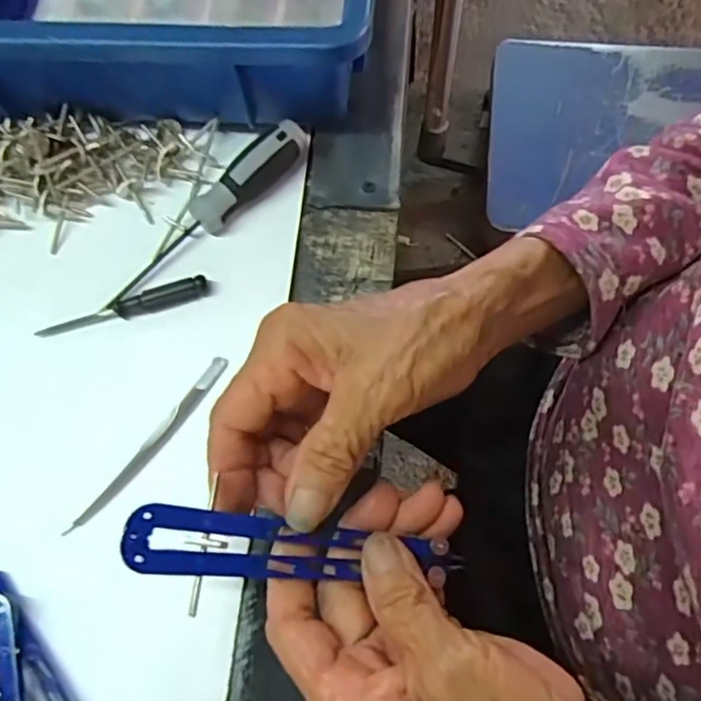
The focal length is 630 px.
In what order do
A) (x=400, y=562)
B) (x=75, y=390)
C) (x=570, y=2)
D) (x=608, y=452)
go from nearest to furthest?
(x=400, y=562) → (x=608, y=452) → (x=75, y=390) → (x=570, y=2)

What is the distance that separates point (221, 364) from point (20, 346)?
0.110m

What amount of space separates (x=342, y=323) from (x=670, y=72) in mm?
1156

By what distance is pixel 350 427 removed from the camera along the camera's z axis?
214 mm

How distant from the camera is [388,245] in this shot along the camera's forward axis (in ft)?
1.150

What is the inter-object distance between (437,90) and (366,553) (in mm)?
916

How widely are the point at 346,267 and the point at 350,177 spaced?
58 mm

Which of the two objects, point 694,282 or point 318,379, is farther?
point 694,282

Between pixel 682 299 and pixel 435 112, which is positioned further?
pixel 435 112

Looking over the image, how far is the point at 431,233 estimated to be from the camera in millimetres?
1140

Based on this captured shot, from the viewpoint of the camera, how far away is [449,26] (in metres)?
0.936

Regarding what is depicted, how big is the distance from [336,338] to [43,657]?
7.62 inches

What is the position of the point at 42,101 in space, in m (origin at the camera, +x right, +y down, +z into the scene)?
(-0.181, -0.146, 0.371)

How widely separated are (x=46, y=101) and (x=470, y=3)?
1270mm

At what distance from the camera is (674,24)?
4.403 feet

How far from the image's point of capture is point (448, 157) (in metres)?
1.136

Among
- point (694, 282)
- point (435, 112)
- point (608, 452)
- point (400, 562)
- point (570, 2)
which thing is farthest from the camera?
point (570, 2)

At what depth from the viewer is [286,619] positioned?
214 millimetres

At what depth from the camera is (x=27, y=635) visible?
0.275 m

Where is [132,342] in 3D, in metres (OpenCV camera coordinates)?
(-0.115, -0.004, 0.333)

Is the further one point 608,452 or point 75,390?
point 75,390

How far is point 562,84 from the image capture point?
1.095 metres

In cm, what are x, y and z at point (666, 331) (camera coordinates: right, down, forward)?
(13.1, -0.8, 26.1)
